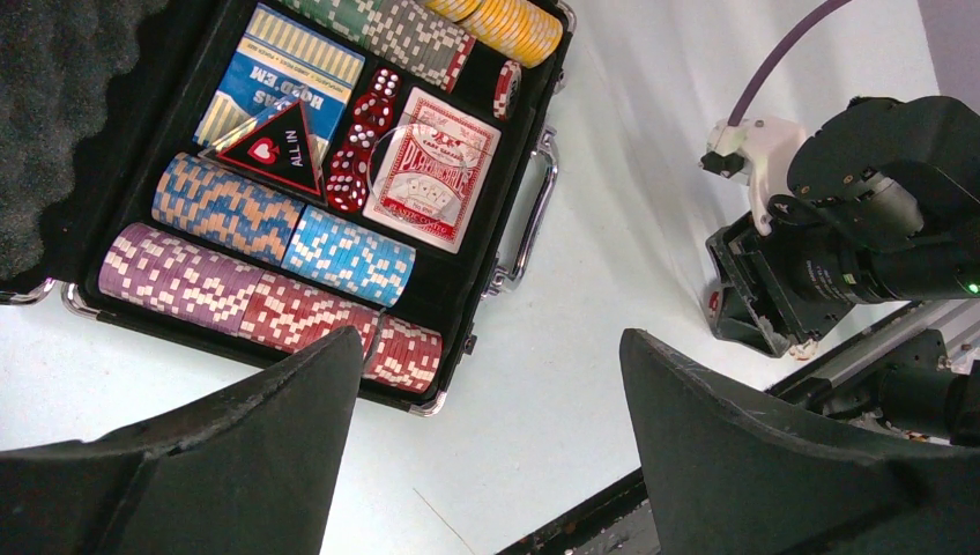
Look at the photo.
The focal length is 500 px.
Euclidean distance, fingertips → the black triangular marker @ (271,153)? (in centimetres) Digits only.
19.8

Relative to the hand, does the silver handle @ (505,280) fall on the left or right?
right

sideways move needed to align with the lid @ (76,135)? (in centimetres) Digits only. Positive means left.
19.6

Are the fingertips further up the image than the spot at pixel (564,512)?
yes

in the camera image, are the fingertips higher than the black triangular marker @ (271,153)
no

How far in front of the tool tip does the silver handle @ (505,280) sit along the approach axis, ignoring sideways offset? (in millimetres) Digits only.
137

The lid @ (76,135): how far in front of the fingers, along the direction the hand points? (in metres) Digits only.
0.121

